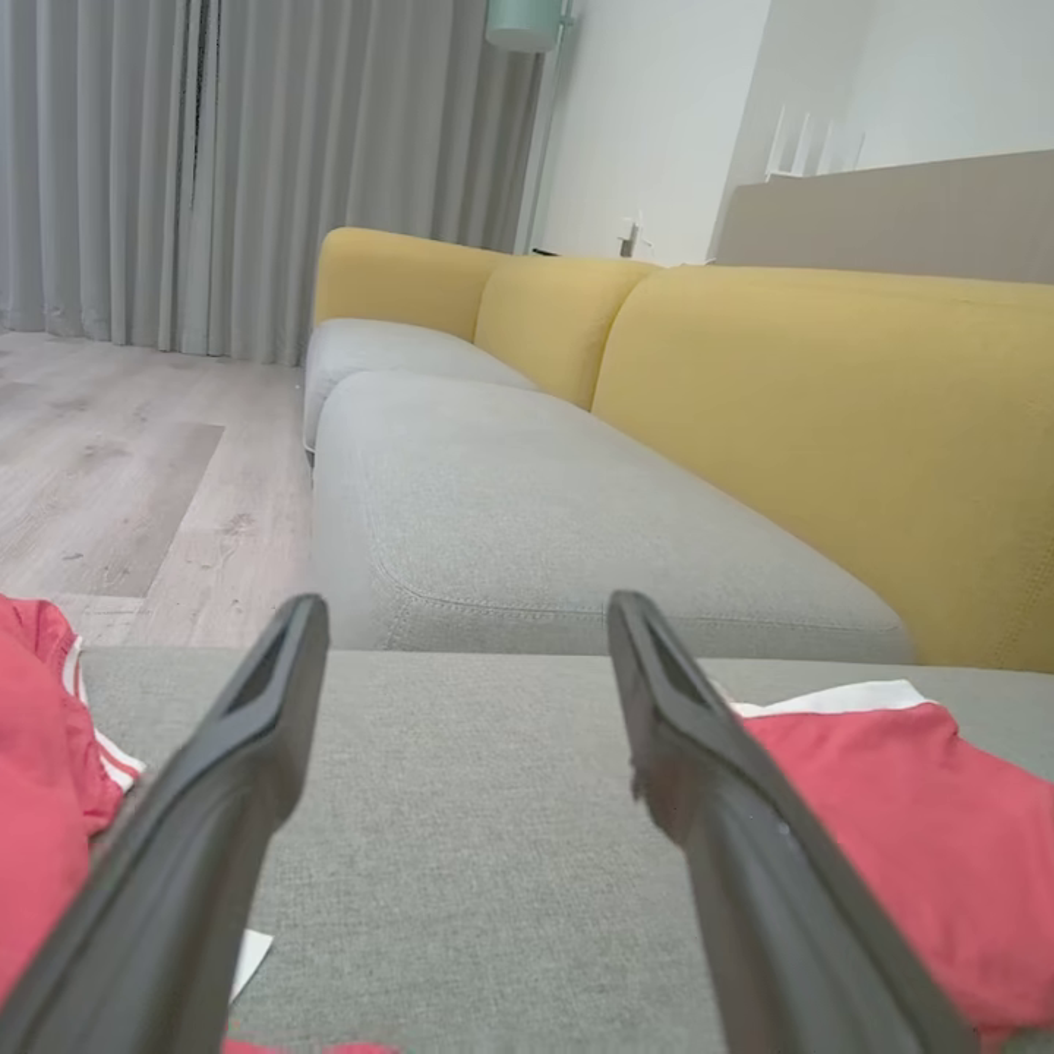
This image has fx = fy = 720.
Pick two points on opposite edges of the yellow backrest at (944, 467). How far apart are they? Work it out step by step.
Physical span ≈ 41.0 cm
Endpoints: (916, 642), (974, 282)
Apparent span = √((974 − 916)² + (642 − 282)²) = 365 px
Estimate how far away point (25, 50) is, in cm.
279.8
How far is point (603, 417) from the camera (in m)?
1.59
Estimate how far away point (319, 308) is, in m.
2.71
